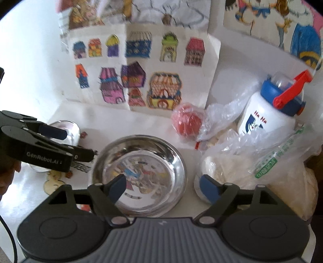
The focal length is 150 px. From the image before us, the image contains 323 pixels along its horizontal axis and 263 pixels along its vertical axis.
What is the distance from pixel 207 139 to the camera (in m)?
0.294

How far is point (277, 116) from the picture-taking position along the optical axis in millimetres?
198

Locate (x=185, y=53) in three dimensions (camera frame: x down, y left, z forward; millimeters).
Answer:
(-177, -45, 265)

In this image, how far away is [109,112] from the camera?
396 mm

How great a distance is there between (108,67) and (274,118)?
1.249 ft

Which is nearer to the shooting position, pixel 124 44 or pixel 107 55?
pixel 124 44

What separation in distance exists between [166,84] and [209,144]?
6.52 inches

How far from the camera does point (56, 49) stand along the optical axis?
0.298m

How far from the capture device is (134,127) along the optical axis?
0.362 metres

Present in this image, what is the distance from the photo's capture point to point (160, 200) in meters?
0.225

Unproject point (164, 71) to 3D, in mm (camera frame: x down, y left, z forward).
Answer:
(-153, -3, 307)

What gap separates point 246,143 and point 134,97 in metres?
0.287

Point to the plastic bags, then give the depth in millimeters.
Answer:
(262, 157), 172 millimeters

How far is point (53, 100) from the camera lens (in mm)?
460

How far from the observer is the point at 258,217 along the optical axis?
0.050 m

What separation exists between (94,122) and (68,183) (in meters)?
0.183

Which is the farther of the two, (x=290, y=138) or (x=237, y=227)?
(x=290, y=138)
